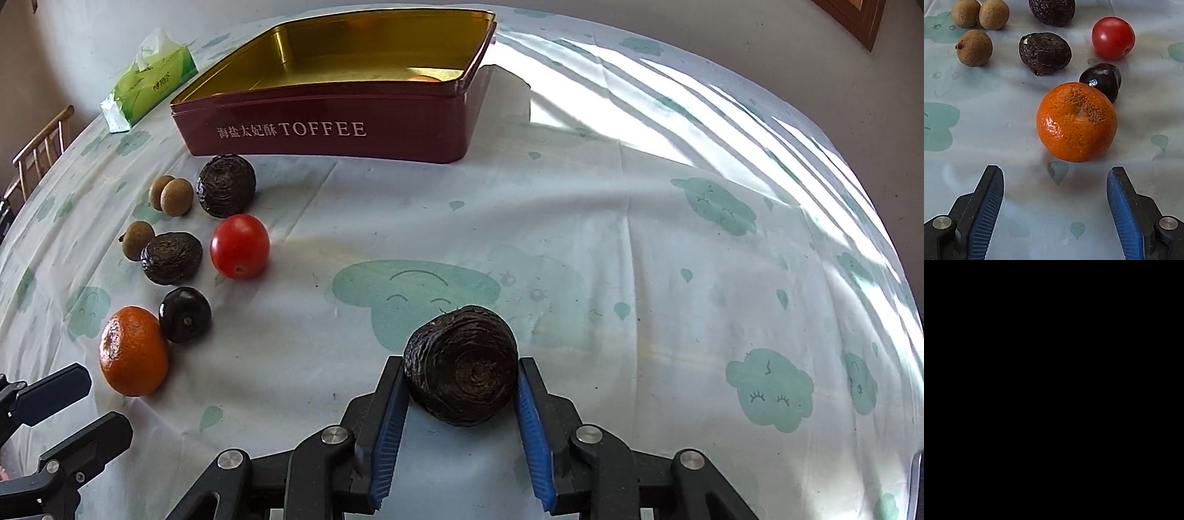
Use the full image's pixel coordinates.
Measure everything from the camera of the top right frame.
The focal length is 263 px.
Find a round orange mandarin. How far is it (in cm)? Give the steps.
Location: (1076, 121)
Endpoints: (1038, 108), (1114, 137)
Apparent span = √((1114 - 1038)² + (137 - 108)²) = 81 px
Physical span ≈ 4.1 cm
Distance from the camera = focal length · physical span / apparent span = 263 · 4.1 / 81 = 13.3 cm
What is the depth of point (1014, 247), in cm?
11.3
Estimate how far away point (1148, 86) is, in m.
0.176
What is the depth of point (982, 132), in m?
0.148
